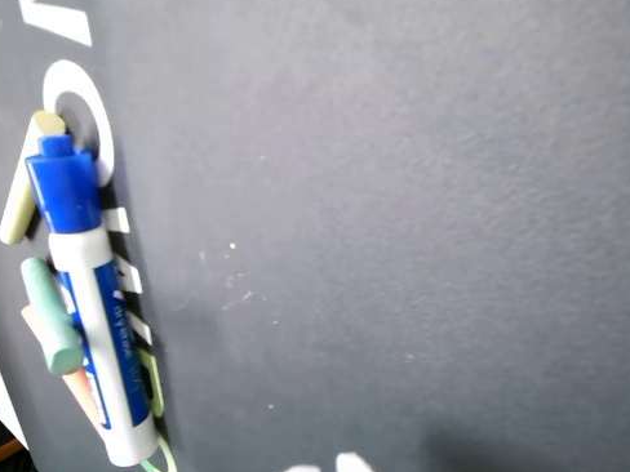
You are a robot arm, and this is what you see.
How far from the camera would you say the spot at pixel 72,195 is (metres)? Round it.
0.13 metres.
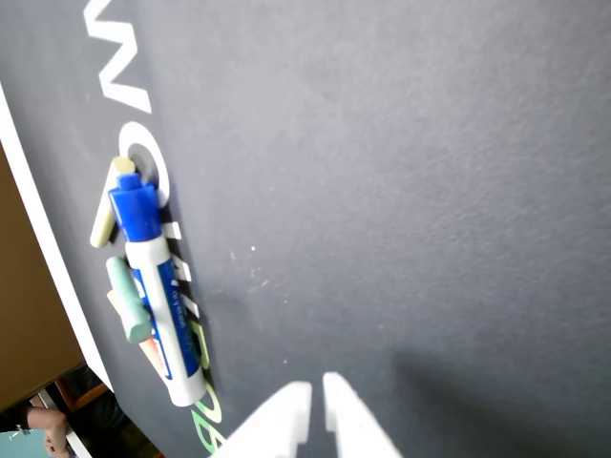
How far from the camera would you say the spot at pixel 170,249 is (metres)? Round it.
0.16 metres.
